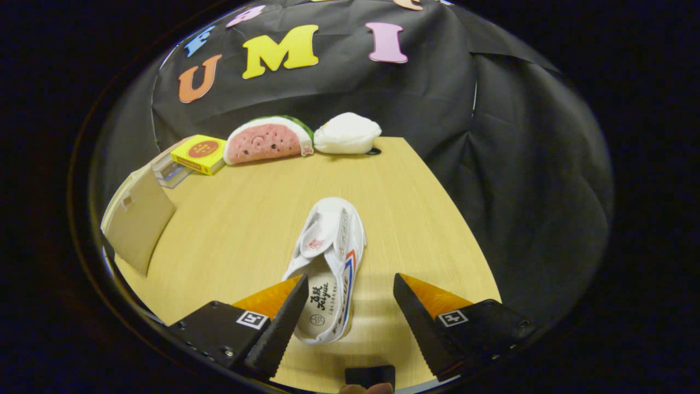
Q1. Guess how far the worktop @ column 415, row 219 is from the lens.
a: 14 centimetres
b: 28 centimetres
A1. b

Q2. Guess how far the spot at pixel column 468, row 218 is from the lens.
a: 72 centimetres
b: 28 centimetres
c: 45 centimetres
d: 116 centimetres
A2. a

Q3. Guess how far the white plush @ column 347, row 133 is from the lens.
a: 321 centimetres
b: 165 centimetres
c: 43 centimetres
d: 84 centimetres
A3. c

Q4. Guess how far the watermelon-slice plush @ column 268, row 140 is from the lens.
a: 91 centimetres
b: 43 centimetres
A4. b

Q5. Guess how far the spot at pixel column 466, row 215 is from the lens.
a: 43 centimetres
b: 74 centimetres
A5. b

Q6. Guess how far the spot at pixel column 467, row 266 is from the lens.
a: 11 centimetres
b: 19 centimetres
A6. b

